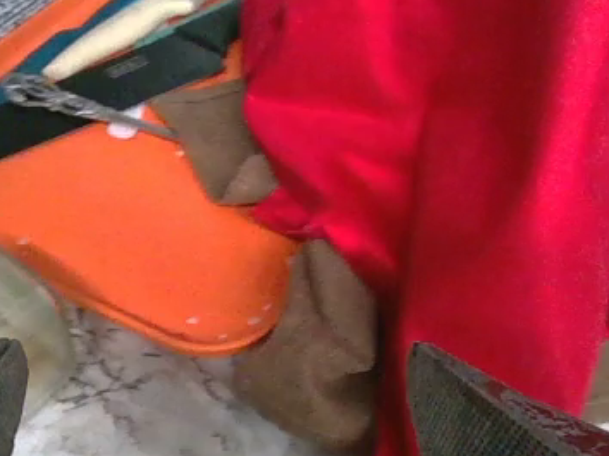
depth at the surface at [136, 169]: 12.7 inches
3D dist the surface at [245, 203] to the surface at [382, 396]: 4.4 inches
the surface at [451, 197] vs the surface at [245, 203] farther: the surface at [245, 203]
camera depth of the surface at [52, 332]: 8.9 inches
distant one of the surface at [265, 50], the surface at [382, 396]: the surface at [265, 50]
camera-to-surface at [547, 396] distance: 8.4 inches
